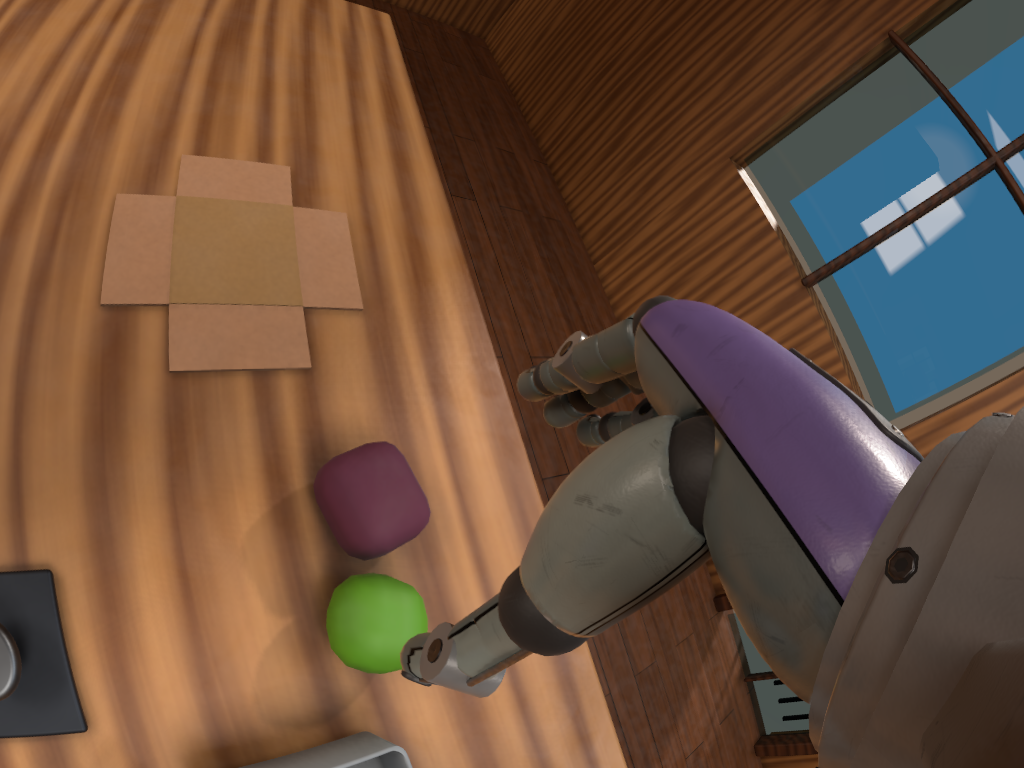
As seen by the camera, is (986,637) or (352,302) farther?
(352,302)

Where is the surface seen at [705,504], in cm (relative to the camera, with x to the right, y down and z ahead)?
(3.0, 1.9, 7.4)

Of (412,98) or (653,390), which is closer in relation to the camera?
(653,390)

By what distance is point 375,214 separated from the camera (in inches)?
17.06

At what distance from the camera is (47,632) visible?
0.522ft

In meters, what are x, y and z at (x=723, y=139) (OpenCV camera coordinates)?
(0.882, -1.020, 1.813)

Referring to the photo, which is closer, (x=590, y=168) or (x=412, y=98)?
(x=412, y=98)

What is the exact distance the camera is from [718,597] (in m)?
1.871

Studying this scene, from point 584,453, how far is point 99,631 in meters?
1.688

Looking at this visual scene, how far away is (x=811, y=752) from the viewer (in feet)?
4.754

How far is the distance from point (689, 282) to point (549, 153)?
1.163 meters

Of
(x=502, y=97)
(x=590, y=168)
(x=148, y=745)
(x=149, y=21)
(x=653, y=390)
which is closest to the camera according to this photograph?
(x=653, y=390)

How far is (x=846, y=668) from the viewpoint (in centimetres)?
3.9

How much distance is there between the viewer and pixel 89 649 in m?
0.175

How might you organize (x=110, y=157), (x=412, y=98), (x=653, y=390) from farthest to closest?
(x=412, y=98), (x=110, y=157), (x=653, y=390)

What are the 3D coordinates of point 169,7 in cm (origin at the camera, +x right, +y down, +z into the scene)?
(-39.8, -43.7, 37.4)

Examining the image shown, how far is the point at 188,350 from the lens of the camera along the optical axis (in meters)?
0.280

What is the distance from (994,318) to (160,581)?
8.083 feet

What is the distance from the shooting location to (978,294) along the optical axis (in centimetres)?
141.8

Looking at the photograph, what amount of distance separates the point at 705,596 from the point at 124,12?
236.3 cm

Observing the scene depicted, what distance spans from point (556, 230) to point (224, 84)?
2.065 m

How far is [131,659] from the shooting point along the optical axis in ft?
0.618

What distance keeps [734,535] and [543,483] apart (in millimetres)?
1589
